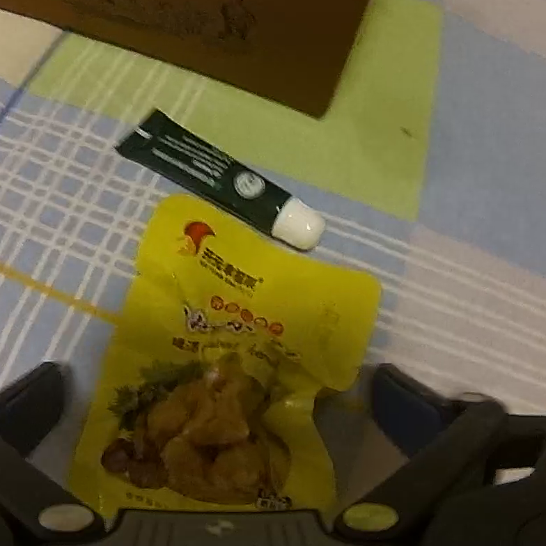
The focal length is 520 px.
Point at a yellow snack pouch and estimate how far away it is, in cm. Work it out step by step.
Pixel: (230, 333)
Opposite edges: (110, 343), (313, 407)
Apparent span = sqrt((313 - 110)**2 + (407 - 343)**2) = 213 px
Real span ~ 6.4 cm
Distance = focal length * real span / apparent span = 520 * 6.4 / 213 = 15.6 cm
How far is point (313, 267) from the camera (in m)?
0.172
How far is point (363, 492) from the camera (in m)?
0.147
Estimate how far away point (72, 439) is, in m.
0.151
